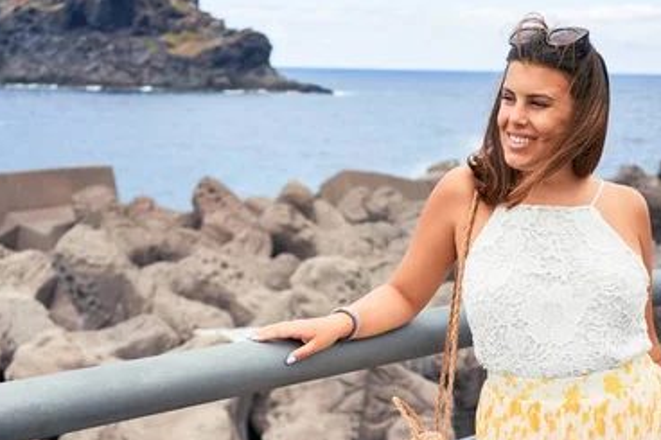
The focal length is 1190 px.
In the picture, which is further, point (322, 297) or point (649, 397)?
point (322, 297)

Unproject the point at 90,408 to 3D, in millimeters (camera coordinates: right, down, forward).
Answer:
(-297, 234, 1455)

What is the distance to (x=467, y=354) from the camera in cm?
579

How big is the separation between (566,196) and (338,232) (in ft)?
30.5

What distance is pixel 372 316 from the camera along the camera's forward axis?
1.84 metres

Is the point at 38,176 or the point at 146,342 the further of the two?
the point at 38,176

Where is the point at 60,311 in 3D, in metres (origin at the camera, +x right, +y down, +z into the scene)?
(-1.87, 0.63, 8.13)

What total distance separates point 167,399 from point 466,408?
4343mm

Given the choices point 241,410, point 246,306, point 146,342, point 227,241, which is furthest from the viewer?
point 227,241

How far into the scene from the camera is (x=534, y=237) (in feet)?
5.89

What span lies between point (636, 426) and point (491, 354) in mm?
234

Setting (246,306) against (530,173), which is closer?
(530,173)

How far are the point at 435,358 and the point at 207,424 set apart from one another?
1.81 meters

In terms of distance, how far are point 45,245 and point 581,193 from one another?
9813mm

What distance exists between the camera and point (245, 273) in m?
8.38

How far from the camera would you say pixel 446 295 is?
664 cm

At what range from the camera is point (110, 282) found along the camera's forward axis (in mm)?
7841

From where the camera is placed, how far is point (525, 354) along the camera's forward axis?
1.76 metres

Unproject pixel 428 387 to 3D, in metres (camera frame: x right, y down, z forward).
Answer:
(0.45, 0.78, 5.52)

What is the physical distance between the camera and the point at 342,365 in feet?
5.84

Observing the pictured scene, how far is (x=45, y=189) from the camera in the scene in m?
13.0

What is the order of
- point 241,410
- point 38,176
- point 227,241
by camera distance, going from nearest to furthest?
1. point 241,410
2. point 227,241
3. point 38,176

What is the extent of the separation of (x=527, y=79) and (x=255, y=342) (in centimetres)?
55
